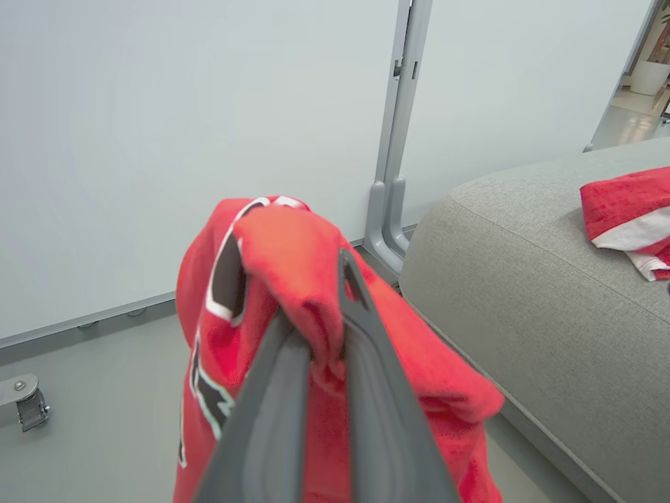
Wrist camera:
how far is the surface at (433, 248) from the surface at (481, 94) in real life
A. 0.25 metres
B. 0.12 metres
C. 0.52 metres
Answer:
C. 0.52 metres
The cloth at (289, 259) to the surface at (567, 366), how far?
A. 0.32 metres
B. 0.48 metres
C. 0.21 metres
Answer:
B. 0.48 metres
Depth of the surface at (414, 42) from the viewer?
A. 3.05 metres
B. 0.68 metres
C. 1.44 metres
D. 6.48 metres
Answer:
B. 0.68 metres
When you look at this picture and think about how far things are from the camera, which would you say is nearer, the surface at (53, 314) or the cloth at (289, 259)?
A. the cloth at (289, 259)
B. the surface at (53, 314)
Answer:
A. the cloth at (289, 259)
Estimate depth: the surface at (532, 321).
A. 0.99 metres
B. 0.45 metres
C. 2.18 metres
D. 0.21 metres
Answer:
B. 0.45 metres
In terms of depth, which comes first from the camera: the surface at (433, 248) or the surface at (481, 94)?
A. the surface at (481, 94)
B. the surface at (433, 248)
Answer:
B. the surface at (433, 248)
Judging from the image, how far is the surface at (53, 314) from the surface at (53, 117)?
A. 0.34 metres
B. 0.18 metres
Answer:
A. 0.34 metres
